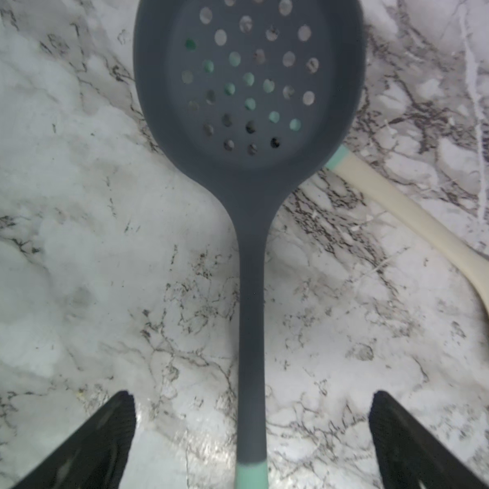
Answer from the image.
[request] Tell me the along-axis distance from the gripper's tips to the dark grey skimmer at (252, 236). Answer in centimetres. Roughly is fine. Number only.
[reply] 6
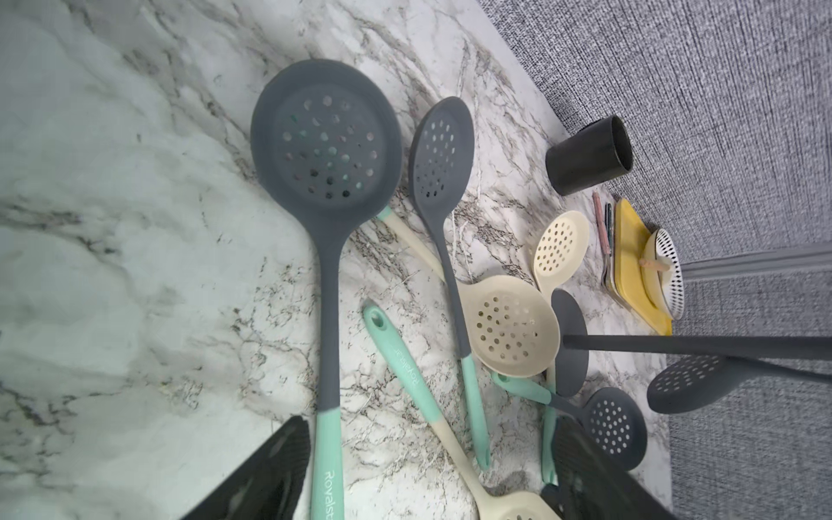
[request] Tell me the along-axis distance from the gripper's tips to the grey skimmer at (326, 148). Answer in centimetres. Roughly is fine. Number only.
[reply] 16
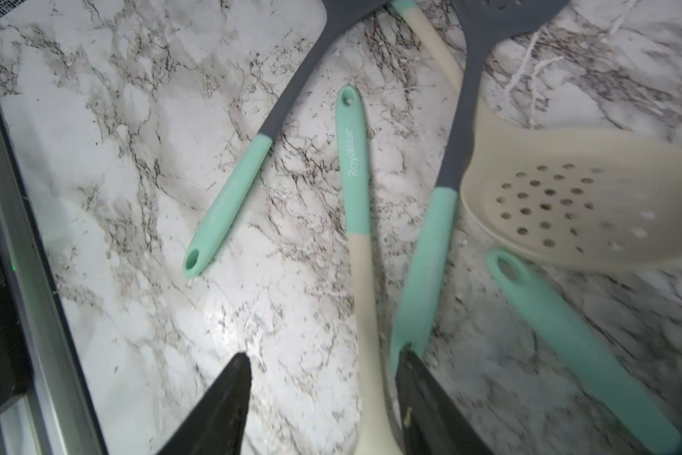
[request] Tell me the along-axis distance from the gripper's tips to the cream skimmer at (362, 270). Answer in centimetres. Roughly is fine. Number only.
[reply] 9
